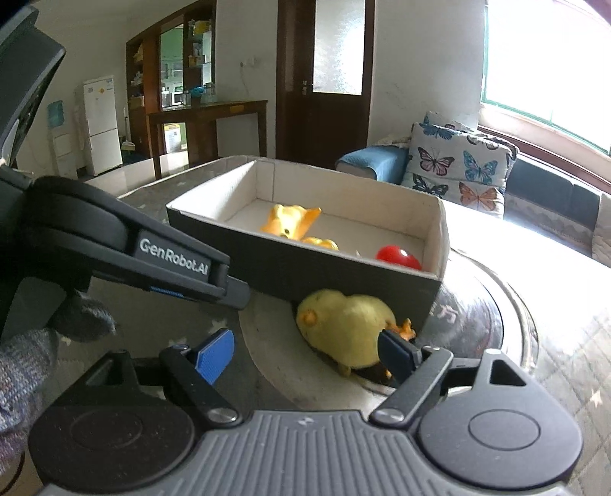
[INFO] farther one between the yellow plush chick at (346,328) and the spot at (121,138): the spot at (121,138)
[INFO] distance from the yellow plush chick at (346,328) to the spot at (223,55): 3.02 m
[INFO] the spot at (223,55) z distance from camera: 2.18 m
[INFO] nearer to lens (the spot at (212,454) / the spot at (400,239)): the spot at (212,454)
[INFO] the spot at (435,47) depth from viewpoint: 1.31 m
